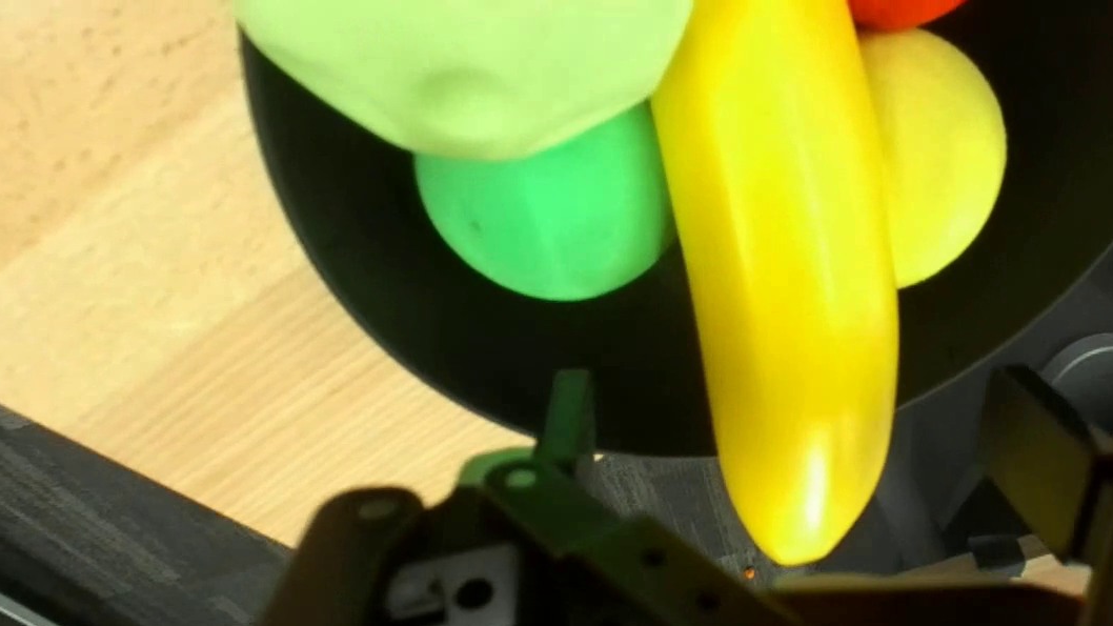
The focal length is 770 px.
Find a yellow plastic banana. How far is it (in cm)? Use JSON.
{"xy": [761, 101], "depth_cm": 12.4}
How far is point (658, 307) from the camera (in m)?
0.214
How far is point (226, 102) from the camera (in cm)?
17.8
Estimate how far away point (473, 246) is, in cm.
15.0
